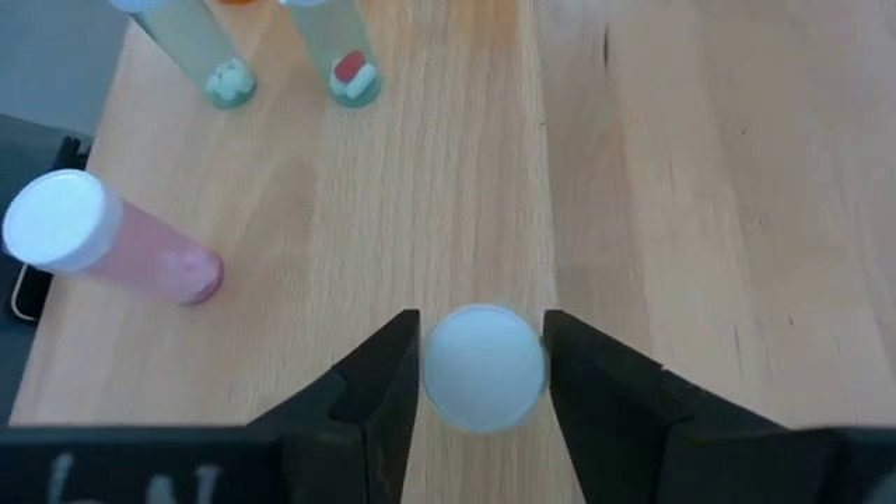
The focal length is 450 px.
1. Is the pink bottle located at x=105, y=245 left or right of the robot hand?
Left, as far as I can tell.
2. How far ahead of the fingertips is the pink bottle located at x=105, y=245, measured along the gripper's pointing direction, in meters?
About 0.016 meters, forward only.
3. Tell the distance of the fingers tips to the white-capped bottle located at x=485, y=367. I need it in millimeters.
The gap is 14 millimeters.
